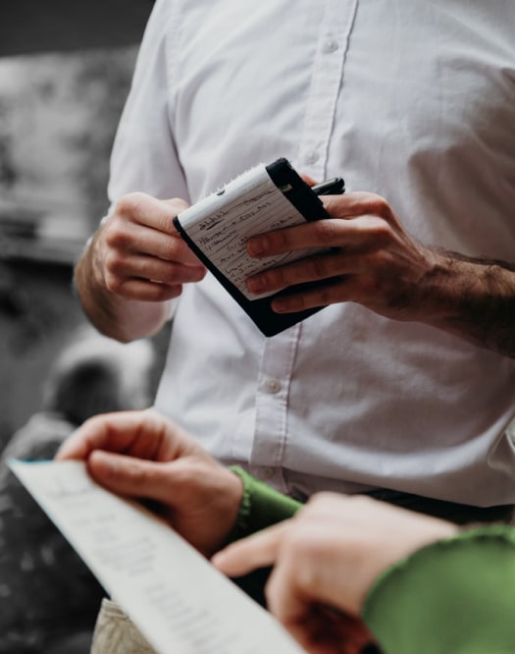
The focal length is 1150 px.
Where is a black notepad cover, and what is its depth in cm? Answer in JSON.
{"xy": [264, 303], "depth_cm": 82.0}
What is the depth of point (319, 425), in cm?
93.5
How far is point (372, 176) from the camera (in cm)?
93.8
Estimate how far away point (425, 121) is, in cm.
93.2
